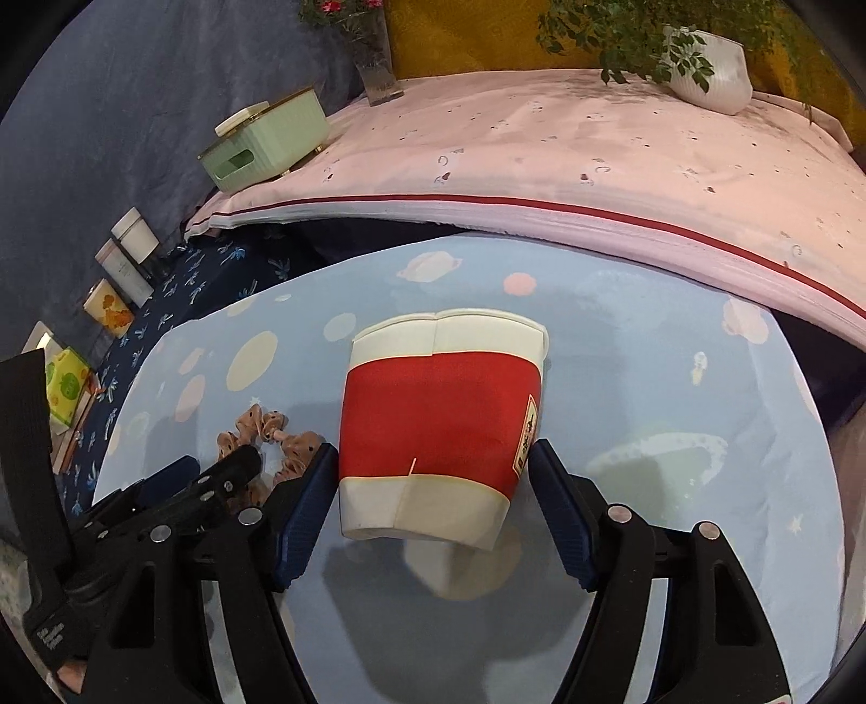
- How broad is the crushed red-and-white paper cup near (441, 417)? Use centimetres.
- 6.8 centimetres
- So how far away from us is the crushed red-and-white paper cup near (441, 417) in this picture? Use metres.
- 0.104 metres
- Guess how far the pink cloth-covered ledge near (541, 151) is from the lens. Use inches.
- 7.7 inches
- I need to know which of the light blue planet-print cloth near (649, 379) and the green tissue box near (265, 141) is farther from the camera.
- The green tissue box
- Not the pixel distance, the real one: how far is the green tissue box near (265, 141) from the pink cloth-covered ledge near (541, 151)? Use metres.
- 0.367 metres
